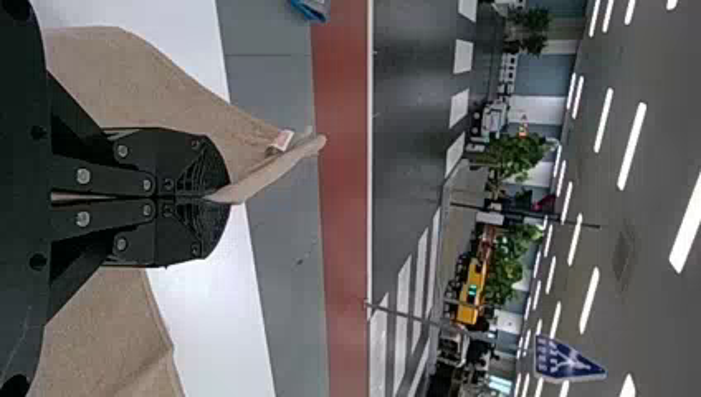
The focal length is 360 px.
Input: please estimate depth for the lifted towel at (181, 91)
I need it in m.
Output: 0.41 m.
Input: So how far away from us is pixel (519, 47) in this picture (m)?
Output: 11.90 m.
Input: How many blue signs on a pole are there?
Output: One
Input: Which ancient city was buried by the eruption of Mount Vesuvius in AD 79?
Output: Pompeii was buried by that eruption, along with nearby Herculaneum.
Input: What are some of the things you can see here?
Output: Black gripper, tan cloth, plants, ceiling lights
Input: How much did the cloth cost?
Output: Can't tell from the photo
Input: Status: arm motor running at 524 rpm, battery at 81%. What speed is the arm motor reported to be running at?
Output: The arm motor is reported to be running at 524 rpm.
